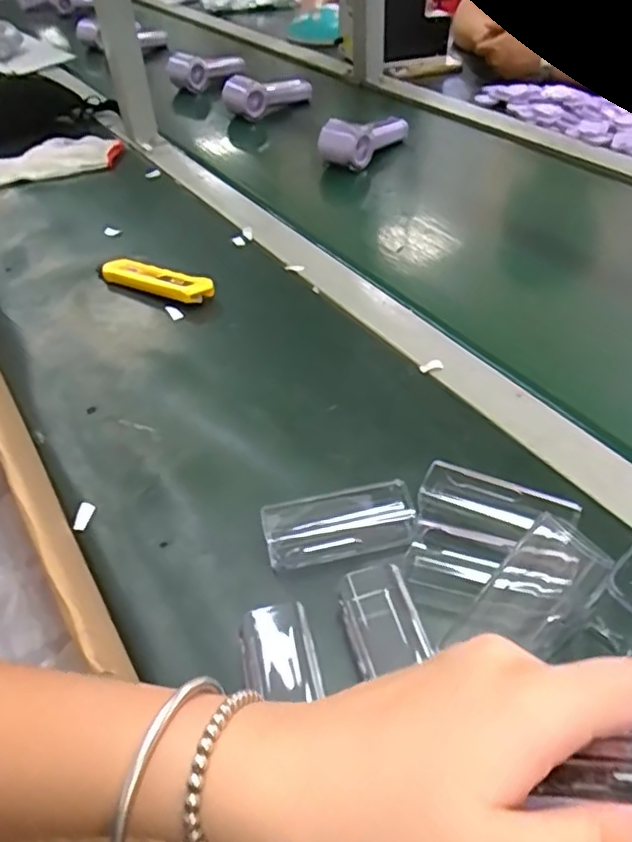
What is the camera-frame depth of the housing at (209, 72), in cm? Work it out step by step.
Edge pixels: (166, 64), (244, 70)
Physical size parallel to the image plane ≈ 15.2 cm
Apparent size = √((244 − 166)² + (70 − 64)²) = 78 px
Focal length ≈ 640 px
Distance = focal length × physical size / apparent size = 640 × 15.2 / 78 = 124.7 cm
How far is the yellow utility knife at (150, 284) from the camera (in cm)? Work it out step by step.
Edge pixels: (100, 268), (214, 295)
Physical size parallel to the image plane ≈ 12.3 cm
Apparent size = √((214 − 100)² + (295 − 268)²) = 117 px
Distance = focal length × physical size / apparent size = 640 × 12.3 / 117 = 67.3 cm
